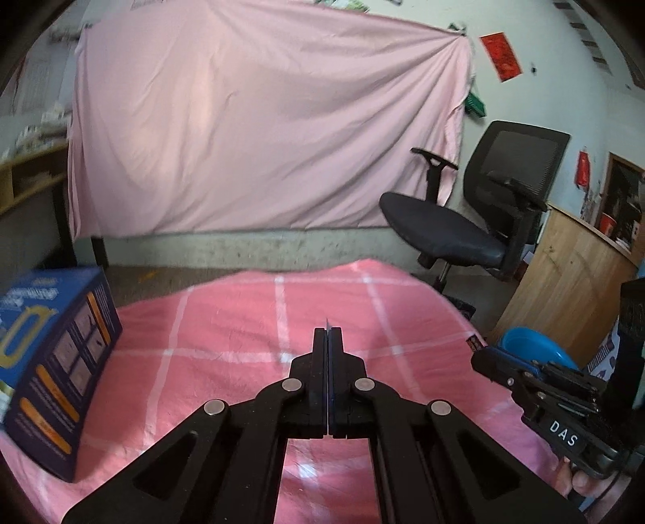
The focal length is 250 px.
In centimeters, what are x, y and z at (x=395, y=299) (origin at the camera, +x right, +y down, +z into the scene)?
(8.6, 3.3, 28.8)

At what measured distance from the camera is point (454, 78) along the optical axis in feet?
2.631

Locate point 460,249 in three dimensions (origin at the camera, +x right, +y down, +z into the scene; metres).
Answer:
(0.361, -0.059, 0.580)

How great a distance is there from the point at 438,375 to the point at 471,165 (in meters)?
1.009

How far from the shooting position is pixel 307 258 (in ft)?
4.171

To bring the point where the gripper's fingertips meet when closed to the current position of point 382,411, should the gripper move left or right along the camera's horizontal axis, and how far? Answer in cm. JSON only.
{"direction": "right", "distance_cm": 1.8}

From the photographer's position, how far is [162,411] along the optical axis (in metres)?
0.129

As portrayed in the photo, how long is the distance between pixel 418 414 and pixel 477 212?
1.095 m

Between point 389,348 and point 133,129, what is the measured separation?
1.181 metres

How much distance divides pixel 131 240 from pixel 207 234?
43.3cm

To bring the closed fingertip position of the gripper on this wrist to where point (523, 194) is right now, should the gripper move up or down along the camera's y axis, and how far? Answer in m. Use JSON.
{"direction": "up", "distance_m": 0.220}

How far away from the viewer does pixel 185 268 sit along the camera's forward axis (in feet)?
3.733

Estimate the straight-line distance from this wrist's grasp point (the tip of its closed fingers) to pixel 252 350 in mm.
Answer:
98

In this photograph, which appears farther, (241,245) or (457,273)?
(457,273)

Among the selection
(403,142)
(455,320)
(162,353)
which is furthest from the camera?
(403,142)

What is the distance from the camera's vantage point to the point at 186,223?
3.224 feet

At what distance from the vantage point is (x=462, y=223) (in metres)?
0.755

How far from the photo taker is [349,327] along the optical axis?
0.242m

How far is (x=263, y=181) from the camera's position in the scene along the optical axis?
98.0 cm

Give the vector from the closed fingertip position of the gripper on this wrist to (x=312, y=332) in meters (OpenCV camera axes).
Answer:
(-0.010, 0.022, 0.098)

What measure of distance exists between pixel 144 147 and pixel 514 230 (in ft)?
4.420

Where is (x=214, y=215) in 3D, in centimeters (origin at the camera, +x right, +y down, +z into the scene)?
(-48.2, -25.2, 100.0)

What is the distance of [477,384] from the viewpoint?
0.188 meters

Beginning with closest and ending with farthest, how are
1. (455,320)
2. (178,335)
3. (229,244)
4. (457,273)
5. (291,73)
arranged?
(178,335) → (455,320) → (291,73) → (229,244) → (457,273)

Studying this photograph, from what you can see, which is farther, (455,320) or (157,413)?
(455,320)

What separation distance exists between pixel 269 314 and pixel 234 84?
0.978 metres

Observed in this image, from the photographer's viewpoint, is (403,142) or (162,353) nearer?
(162,353)
